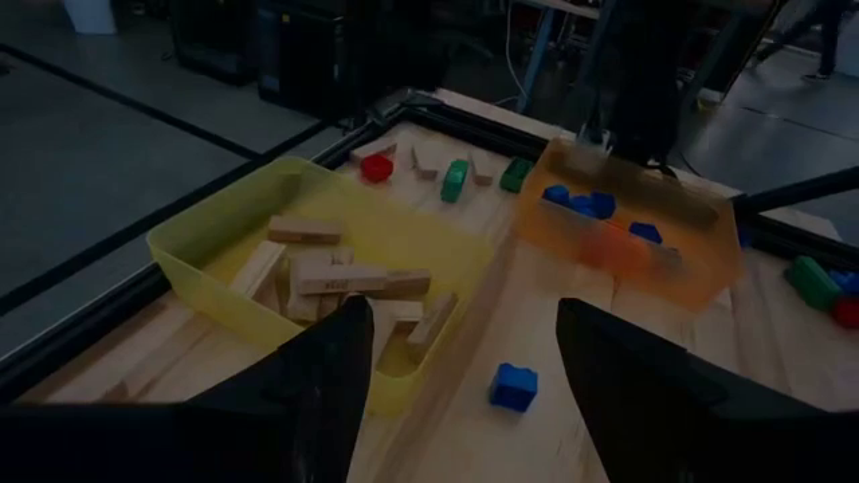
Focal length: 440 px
Suppose the image is rotated 180 degrees. Which of the blue brick at column 514, row 383 or the wooden block at column 290, row 228 would end up nearer the bottom edge?
The wooden block

If someone meant to list the wooden block at column 290, row 228 and the blue brick at column 514, row 383 from right to left but mistakenly went left to right, which would they name first, the blue brick at column 514, row 383 or the wooden block at column 290, row 228?
The wooden block

Reading the picture like a line of English text, which of the blue brick at column 514, row 383 or the wooden block at column 290, row 228 would you reach last?
The blue brick

